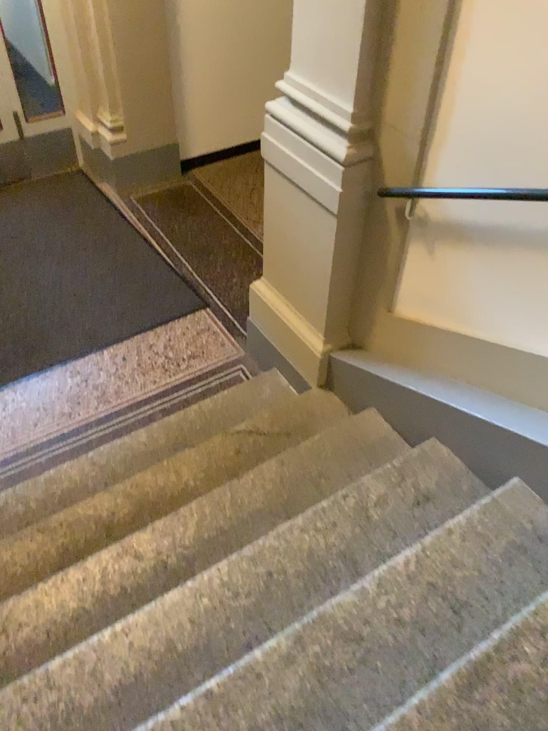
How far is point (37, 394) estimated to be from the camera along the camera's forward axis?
314cm

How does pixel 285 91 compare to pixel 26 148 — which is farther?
pixel 26 148

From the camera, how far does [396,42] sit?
188 cm

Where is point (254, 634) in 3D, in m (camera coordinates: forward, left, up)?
(1.74, 0.05, -0.79)

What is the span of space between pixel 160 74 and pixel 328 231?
8.41 feet

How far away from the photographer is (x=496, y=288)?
1933mm

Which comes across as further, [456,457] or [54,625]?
[456,457]

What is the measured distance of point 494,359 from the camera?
2.04m

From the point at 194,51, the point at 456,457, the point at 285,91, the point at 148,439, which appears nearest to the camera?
the point at 456,457

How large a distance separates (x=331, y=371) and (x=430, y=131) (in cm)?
116

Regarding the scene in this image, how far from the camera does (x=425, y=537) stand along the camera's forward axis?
184cm

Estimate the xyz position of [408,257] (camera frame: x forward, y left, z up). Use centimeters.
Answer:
(225, -50, 37)

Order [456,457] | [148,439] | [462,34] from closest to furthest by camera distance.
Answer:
[462,34] < [456,457] < [148,439]

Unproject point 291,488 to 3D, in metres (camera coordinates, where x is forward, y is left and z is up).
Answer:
(2.28, -0.07, -0.49)

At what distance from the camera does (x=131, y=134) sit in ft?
14.3

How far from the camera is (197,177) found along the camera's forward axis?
4750mm

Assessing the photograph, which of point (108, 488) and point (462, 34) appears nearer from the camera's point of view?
point (462, 34)

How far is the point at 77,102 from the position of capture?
4340mm

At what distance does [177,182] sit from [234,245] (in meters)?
0.93

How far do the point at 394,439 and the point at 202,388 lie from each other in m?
1.14

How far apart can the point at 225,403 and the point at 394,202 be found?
4.25 feet

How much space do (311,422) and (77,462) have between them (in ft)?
3.53

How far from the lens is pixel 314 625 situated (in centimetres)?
160
